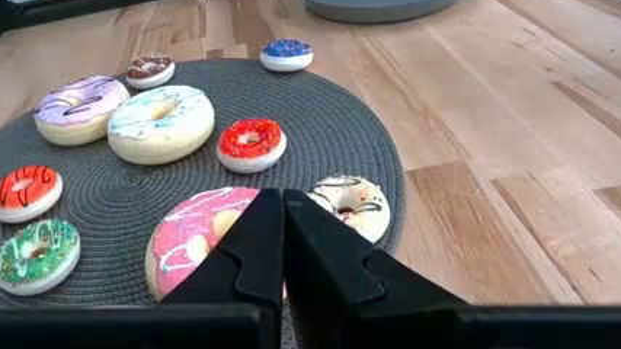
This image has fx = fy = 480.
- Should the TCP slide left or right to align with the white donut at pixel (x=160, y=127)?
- Left
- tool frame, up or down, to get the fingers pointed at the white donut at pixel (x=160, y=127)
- Down
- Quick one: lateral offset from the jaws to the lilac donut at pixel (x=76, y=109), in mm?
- Left: 149 millimetres
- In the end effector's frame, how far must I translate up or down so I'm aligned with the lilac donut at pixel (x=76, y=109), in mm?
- Down: 68 millimetres
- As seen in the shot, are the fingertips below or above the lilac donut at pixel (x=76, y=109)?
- Below
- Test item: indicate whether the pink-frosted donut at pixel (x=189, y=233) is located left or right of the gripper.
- Left
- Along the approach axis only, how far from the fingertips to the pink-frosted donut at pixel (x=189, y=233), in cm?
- Roughly 12 centimetres
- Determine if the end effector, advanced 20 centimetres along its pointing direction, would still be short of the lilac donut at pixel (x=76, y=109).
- Yes
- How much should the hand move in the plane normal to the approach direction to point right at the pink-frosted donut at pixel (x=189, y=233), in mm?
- Left: 40 millimetres, down: 86 millimetres
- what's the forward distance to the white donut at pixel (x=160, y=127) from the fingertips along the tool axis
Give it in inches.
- Roughly 9 inches
